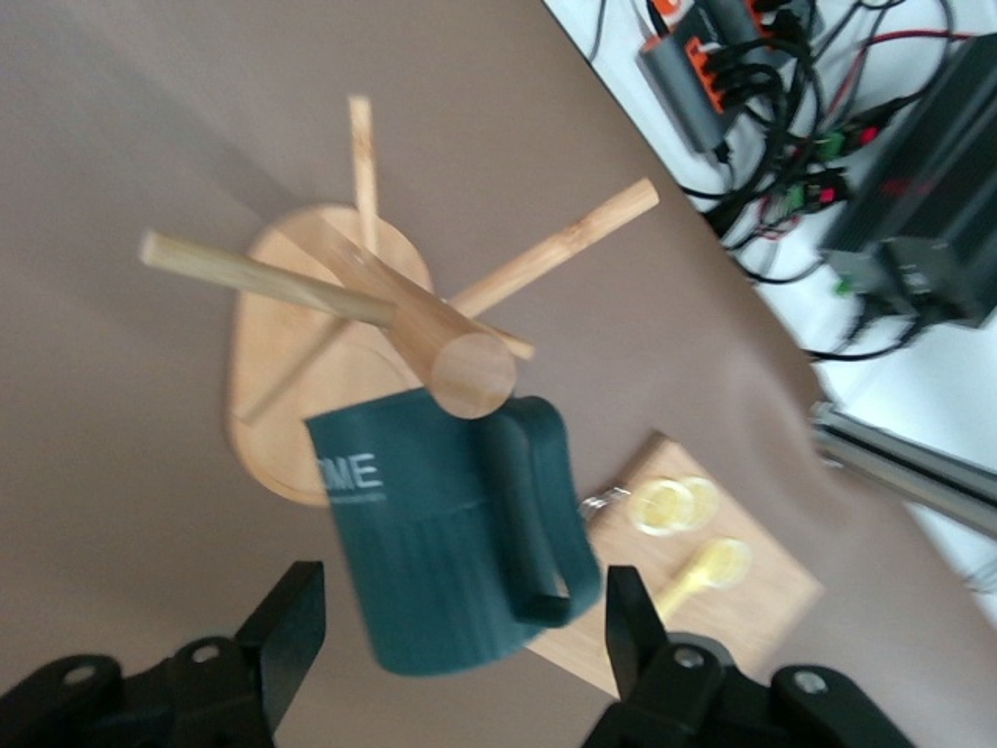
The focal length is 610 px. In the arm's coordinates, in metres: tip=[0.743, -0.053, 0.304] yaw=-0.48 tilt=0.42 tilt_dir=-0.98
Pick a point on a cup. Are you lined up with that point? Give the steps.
Cup: pixel (429, 546)
Going straight down, the gripper lands at: (431, 544)
Error right in the image ≈ 0.000 m
Error up in the image ≈ -0.001 m
Image right, in the arm's axes = (cos(yaw), sin(yaw)) = (cos(-0.48), sin(-0.48)) = (0.887, -0.462)
Image up, in the arm's axes = (-sin(yaw), cos(yaw)) = (0.462, 0.887)
Move = error right × image right + error up × image up = 0.000 × (0.887, -0.462) + (-0.001) × (0.462, 0.887) = (0.000, -0.001) m
New position = tip + move = (0.743, -0.053) + (0.000, -0.001) = (0.743, -0.054) m
Length of the move = √(0.000² + (-0.001)²) = 0.001 m
Lined up (within 0.02 m)? 0.001 < 0.02, so yes
